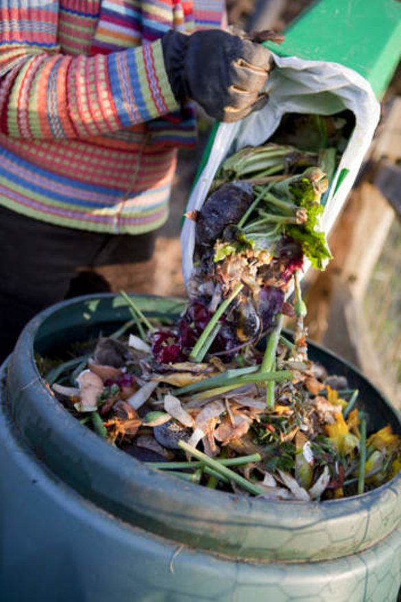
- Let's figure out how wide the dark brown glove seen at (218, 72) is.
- 9 cm
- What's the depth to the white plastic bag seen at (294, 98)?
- 129 cm
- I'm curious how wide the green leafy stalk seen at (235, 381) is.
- 1 cm
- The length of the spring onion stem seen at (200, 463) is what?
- 12 cm
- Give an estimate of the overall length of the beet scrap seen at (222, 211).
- 9 cm
